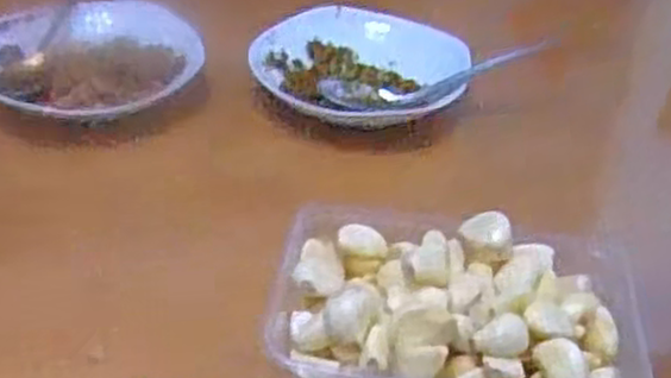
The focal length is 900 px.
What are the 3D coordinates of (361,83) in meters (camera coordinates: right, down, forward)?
(0.018, -0.075, 0.640)

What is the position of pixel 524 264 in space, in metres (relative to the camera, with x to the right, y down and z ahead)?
(0.088, 0.035, 0.421)

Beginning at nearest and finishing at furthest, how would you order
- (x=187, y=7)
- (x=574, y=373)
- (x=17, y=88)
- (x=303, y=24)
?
(x=574, y=373) → (x=17, y=88) → (x=303, y=24) → (x=187, y=7)

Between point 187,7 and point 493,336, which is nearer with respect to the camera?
point 493,336

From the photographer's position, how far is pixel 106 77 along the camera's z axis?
0.618m

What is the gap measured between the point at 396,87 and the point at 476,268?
234 mm

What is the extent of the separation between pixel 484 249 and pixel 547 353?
6.2cm

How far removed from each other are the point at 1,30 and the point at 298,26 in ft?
0.701

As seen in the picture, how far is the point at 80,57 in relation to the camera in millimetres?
628

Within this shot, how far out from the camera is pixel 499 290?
407mm

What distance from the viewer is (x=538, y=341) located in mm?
389

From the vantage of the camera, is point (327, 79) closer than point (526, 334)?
No

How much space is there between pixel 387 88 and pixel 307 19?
9.3 centimetres

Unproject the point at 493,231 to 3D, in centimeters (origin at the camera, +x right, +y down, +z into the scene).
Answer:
(7.4, 2.0, 42.5)

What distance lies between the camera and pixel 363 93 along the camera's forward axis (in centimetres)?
63.5

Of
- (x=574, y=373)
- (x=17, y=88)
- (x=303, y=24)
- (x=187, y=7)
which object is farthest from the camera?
(x=187, y=7)

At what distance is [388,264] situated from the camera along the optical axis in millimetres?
427

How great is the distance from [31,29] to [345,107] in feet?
0.786

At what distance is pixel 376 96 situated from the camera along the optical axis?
634 millimetres

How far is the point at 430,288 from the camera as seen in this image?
1.333ft

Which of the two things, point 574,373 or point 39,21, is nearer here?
point 574,373

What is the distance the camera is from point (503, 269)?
0.423 metres
